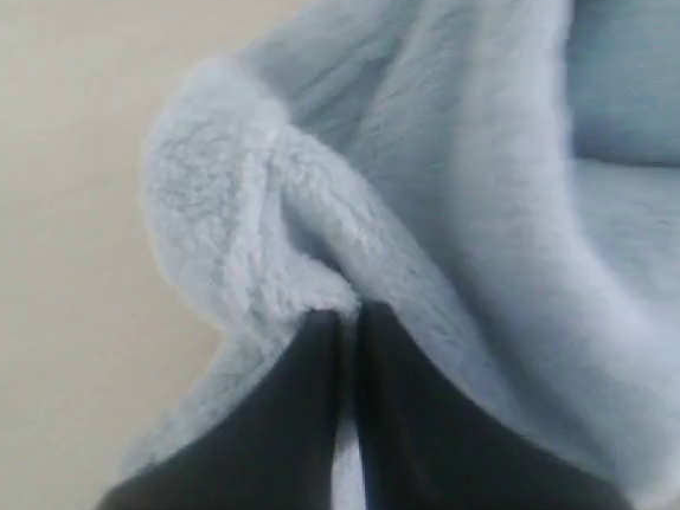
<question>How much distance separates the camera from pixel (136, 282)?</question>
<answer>The camera is 0.168 meters from pixel (136, 282).</answer>
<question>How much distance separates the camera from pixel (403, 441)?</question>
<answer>The camera is 0.069 meters from pixel (403, 441).</answer>
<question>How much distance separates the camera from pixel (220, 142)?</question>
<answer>The camera is 0.134 meters from pixel (220, 142).</answer>
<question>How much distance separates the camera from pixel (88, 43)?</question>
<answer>The camera is 0.152 meters from pixel (88, 43).</answer>
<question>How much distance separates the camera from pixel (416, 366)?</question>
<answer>The camera is 0.091 meters from pixel (416, 366).</answer>
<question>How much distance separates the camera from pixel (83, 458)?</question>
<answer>The camera is 0.183 meters from pixel (83, 458).</answer>
